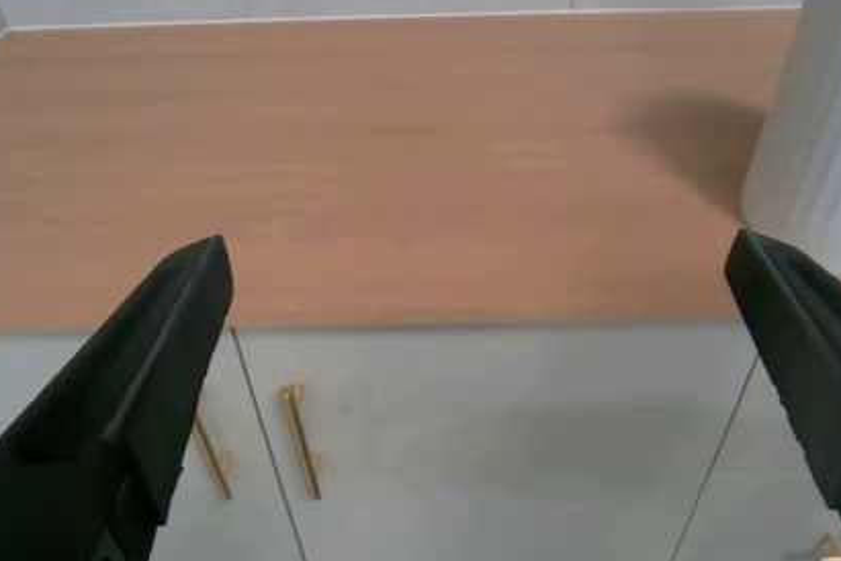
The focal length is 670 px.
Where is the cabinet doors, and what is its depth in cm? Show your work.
Pixel: (477, 484)
Edge pixels: (276, 478), (705, 475)
Apparent span = √((705 - 276)² + (478 - 475)²) = 429 px
Real span ≈ 41.2 cm
Depth = focal length · real span / apparent span = 670 · 41.2 / 429 = 64.3 cm
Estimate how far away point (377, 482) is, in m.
0.642
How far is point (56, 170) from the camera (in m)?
0.624
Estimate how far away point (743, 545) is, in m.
0.742
